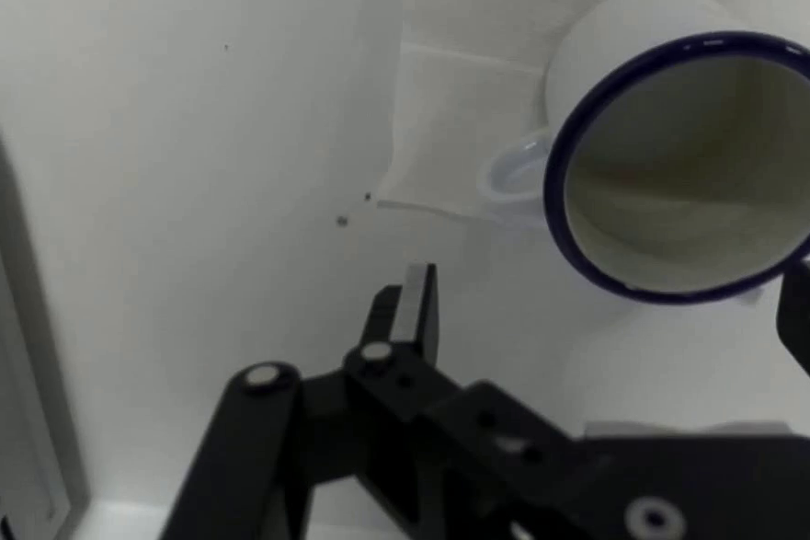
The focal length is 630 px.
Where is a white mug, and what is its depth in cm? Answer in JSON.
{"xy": [693, 155], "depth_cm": 26.0}
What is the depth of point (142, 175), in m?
0.28
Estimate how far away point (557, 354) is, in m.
0.34
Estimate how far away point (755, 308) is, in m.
0.32
